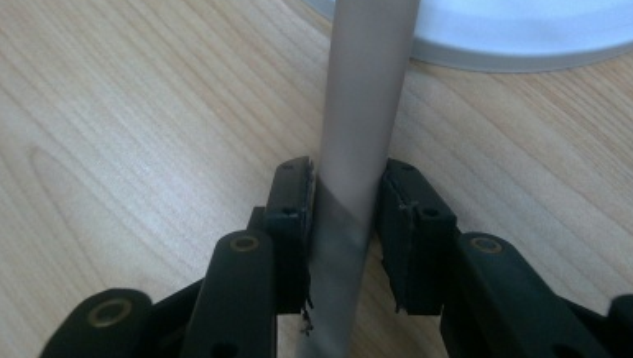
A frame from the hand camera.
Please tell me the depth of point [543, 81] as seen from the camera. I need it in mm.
118 millimetres.
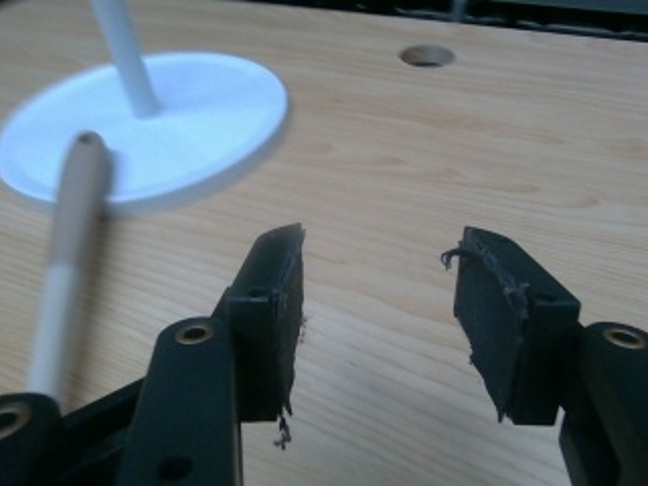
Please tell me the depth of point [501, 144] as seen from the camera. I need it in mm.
294 millimetres.
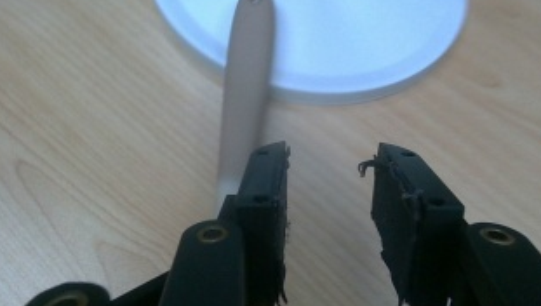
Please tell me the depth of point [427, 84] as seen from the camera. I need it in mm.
225 millimetres.
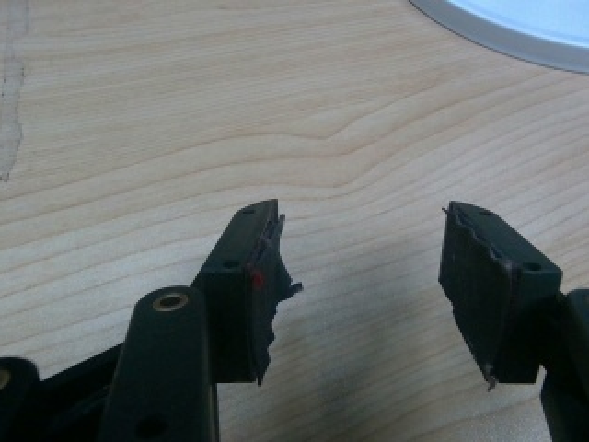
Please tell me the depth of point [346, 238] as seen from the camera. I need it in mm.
136 millimetres.
